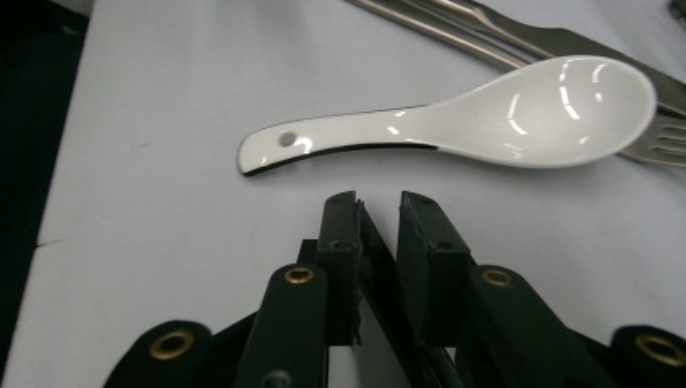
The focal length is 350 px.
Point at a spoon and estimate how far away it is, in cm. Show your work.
Position in the image: (565, 109)
Edge pixels: (311, 118), (654, 109)
Size in pixels = √((654 − 311)² + (118 − 109)²) = 343 px
Real size ≈ 10.6 cm
Depth = focal length × real size / size in pixels = 350 × 10.6 / 343 = 10.8 cm
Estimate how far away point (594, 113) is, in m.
0.111
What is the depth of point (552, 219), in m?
0.116
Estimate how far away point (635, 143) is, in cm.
12.4
